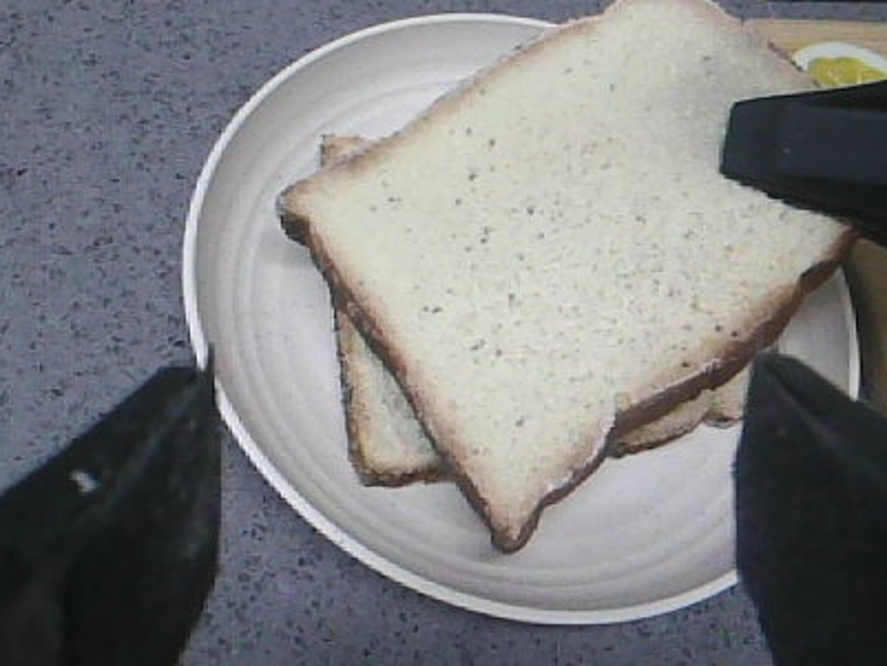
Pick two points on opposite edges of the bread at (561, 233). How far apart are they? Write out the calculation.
Actual size ~ 11.8 cm
Endpoints: (482, 69), (664, 444)
Size in the image = sqrt((664 - 482)**2 + (444 - 69)**2) = 417 px
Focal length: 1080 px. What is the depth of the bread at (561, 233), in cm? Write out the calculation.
Distance = focal length * actual size / size in the image = 1080 * 11.8 / 417 = 30.6 cm
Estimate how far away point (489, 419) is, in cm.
26.6
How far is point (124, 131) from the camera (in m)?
0.34
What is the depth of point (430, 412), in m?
0.27
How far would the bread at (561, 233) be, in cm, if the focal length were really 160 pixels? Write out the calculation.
Distance = focal length * actual size / size in the image = 160 * 11.8 / 417 = 4.5 cm
